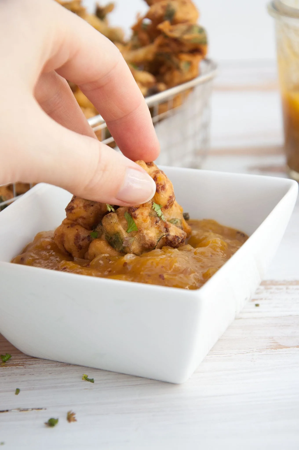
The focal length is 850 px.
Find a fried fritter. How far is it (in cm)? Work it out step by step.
Pixel: (124, 224)
Opposite edges: (54, 239), (182, 210)
Apparent size = sqrt((182 - 54)**2 + (239 - 210)**2) = 131 px
Actual size ~ 5.0 cm
Depth = focal length * actual size / apparent size = 850 * 5.0 / 131 = 32.4 cm
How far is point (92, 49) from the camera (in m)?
0.294
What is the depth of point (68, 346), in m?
0.299
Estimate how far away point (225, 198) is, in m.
0.374
